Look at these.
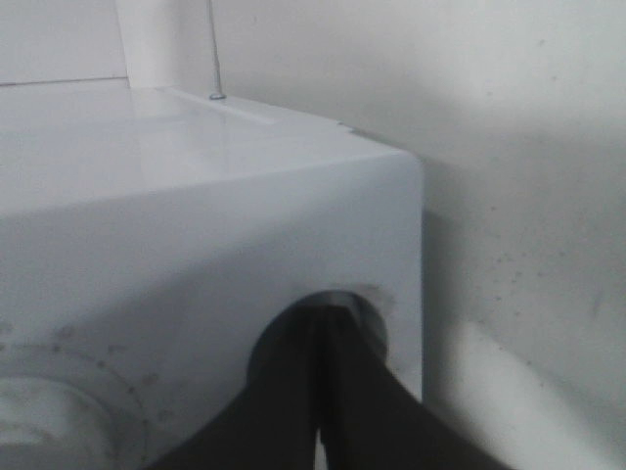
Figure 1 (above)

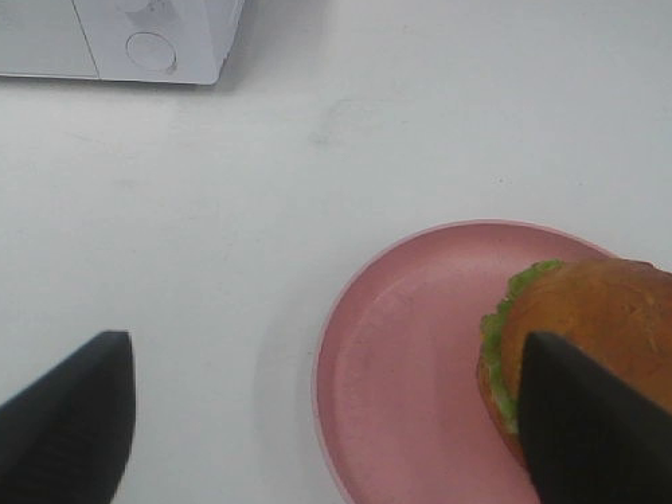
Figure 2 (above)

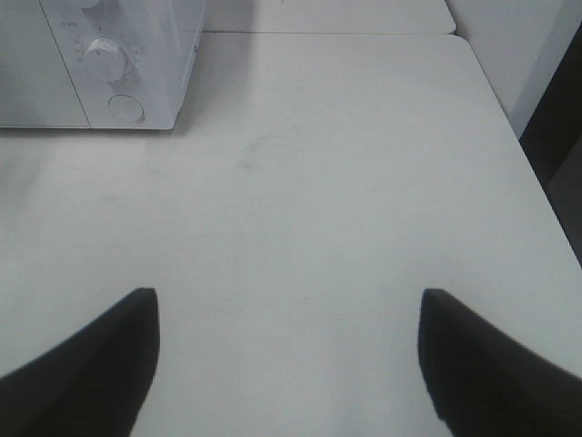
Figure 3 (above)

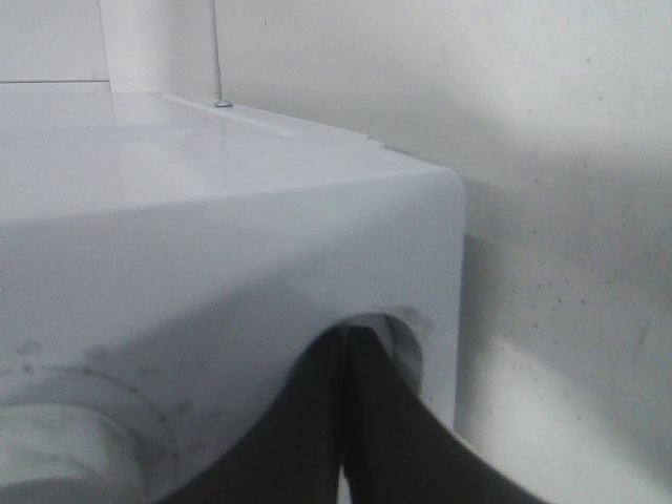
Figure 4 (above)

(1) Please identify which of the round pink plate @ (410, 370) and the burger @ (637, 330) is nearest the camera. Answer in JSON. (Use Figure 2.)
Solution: {"result": "burger"}
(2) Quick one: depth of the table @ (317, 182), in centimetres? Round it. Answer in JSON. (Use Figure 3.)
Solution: {"result_cm": 49}
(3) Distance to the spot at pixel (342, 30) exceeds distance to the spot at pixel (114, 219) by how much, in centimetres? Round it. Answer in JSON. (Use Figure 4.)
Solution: {"result_cm": 11}
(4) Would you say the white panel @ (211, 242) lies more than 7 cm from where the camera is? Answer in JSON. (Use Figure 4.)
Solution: {"result": true}
